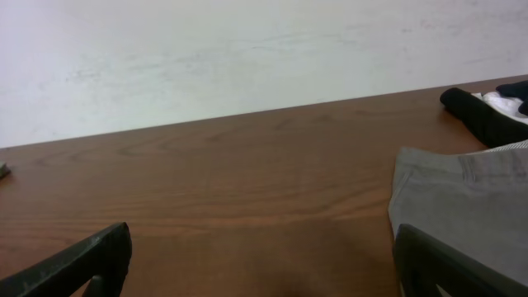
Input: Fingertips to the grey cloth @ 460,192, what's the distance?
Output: The grey cloth @ 460,192 is 12.6 in away.
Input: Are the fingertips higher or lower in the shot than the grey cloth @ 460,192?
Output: In the shot, the fingertips appear lower than the grey cloth @ 460,192.
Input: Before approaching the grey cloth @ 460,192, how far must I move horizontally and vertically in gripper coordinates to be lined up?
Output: Shift 9.2 in right and 4.2 in down.
